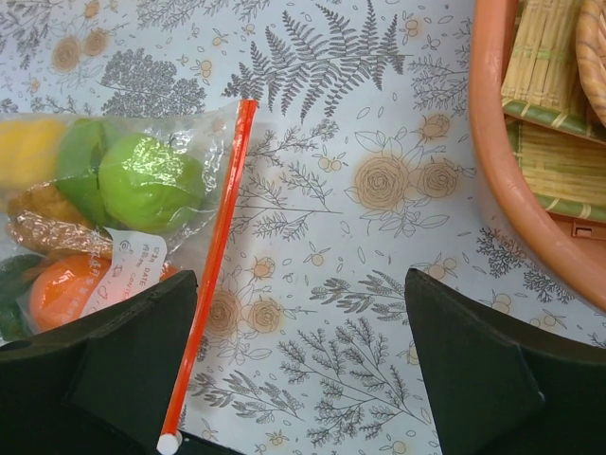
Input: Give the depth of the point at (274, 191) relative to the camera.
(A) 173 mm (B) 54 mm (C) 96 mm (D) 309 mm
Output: D
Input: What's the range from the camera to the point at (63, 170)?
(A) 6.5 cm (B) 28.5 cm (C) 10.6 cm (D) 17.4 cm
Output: B
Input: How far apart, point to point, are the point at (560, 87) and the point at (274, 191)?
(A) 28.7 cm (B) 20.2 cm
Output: B
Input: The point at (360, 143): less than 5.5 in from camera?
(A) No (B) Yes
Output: A
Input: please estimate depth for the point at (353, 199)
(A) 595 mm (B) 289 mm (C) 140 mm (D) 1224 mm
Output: B
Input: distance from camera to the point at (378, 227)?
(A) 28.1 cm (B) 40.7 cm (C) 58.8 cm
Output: A
